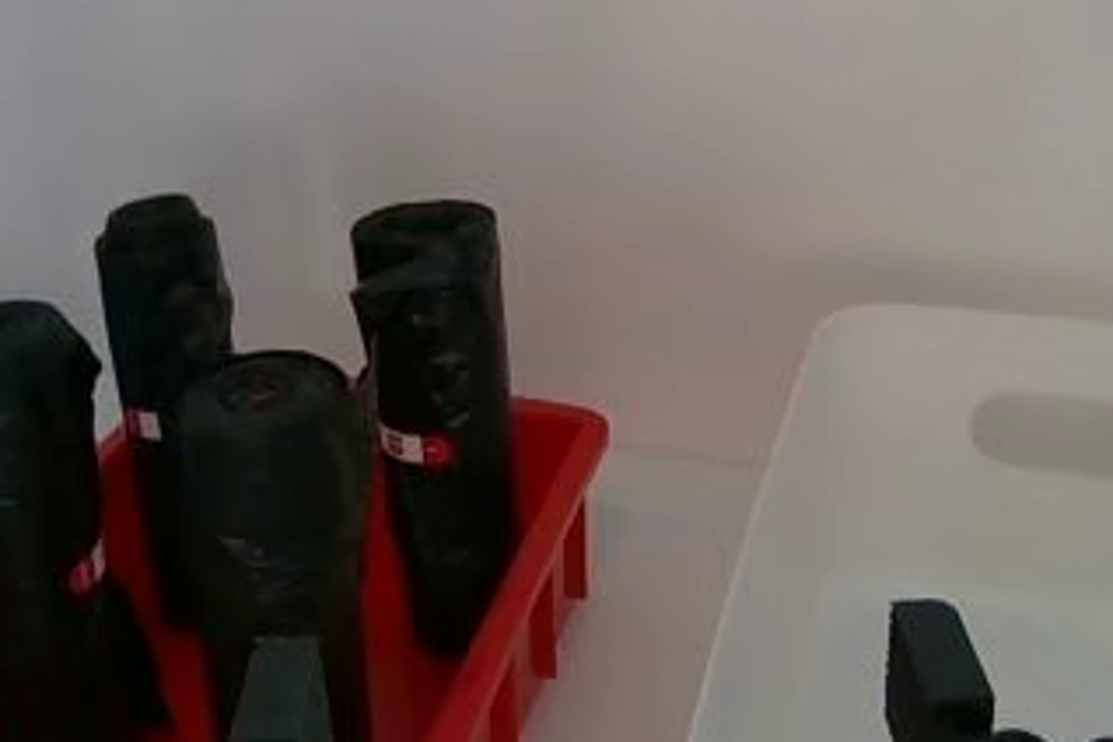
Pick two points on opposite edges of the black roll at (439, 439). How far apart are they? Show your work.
True size ≈ 15.9 cm
Endpoints: (421, 205), (456, 652)
Apparent size = √((456 - 421)² + (652 - 205)²) = 448 px
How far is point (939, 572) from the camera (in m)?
0.51
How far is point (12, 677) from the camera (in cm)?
39.1
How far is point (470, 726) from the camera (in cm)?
36.7
